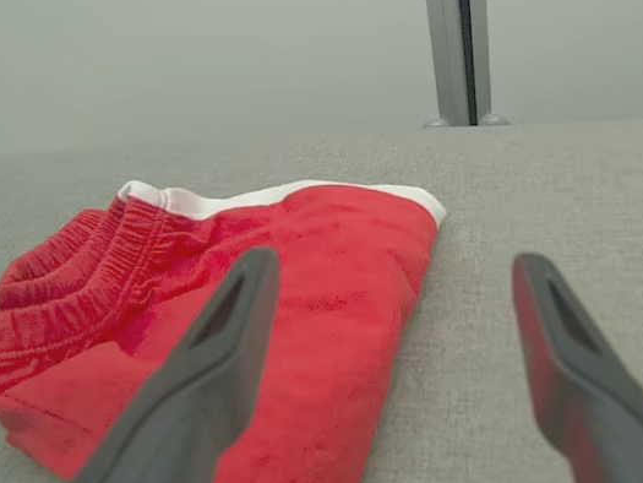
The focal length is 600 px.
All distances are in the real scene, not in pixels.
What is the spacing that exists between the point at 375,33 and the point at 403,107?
92 millimetres

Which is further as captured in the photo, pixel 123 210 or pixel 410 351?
pixel 123 210

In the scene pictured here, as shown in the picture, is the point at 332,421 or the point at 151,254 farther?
the point at 151,254

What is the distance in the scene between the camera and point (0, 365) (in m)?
0.209

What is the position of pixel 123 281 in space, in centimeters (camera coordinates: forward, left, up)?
(25.5, 8.0, -1.6)

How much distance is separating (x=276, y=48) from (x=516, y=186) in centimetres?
48.4

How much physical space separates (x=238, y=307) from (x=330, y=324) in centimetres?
11.7

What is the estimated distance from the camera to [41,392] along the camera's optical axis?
0.191 m

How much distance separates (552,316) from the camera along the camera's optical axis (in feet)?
0.289

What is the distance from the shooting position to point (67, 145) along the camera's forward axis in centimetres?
93.6

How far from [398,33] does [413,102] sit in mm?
83

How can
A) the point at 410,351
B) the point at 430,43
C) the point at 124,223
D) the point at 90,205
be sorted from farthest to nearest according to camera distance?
1. the point at 430,43
2. the point at 90,205
3. the point at 124,223
4. the point at 410,351

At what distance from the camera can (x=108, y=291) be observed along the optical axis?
244 millimetres

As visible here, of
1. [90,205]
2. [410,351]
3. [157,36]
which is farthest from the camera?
[157,36]

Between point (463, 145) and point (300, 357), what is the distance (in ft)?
0.762

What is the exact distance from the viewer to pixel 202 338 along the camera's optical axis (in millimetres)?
88

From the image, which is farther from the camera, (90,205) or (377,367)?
(90,205)

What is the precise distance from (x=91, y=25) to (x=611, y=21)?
2.059 feet

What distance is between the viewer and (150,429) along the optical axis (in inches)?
2.85

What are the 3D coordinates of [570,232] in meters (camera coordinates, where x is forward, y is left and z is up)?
(0.271, -0.117, 0.004)

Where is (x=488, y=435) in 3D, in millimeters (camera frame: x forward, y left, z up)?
(194, -55, -64)

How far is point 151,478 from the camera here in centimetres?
6.7

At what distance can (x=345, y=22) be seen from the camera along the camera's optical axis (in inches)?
26.82
